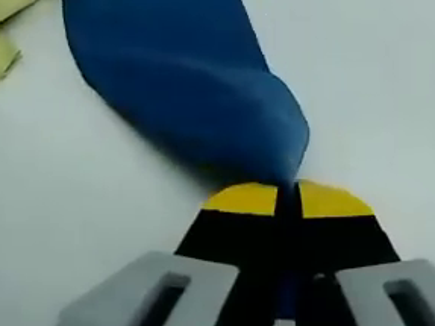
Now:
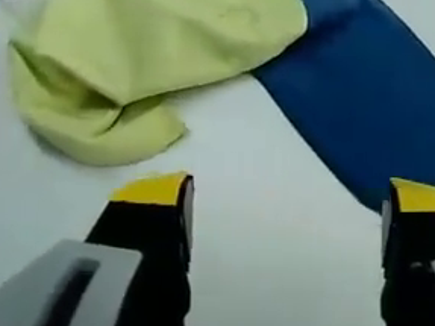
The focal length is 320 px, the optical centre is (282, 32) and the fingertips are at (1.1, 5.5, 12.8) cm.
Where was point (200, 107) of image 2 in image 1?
[30, 28]
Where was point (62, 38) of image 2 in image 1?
out of view
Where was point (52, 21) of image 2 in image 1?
out of view
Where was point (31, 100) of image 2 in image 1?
out of view
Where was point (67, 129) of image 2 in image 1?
out of view
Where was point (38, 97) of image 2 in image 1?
out of view
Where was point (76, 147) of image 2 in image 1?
out of view
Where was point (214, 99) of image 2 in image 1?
[39, 19]
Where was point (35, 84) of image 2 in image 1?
out of view
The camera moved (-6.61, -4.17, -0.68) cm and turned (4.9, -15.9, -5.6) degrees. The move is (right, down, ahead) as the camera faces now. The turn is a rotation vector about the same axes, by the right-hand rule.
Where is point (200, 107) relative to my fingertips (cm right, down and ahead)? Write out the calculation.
Match in image 1: (30, 28)
Lens distortion: too large to triangulate
Estimated depth ≈ 22.0 cm
Right of the camera ≈ -5.9 cm
Down from the camera ≈ 5.4 cm
Offset = (right, down, depth) - fingertips = (-5.9, 5.4, 22.0) - (1.1, 5.5, 12.8) = (-7.0, -0.1, 9.2) cm
Is that point where the fingertips would close? no
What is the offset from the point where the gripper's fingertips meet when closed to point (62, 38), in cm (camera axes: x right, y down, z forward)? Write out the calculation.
Match in image 1: out of view, so can't triangulate
Estimated depth ≈ 19.9 cm
Right of the camera ≈ -16.4 cm
Down from the camera ≈ 0.5 cm
Offset = (right, down, depth) - fingertips = (-16.4, 0.5, 19.9) - (1.1, 5.5, 12.8) = (-17.5, -5.0, 7.1) cm
Is that point where the fingertips would close? no
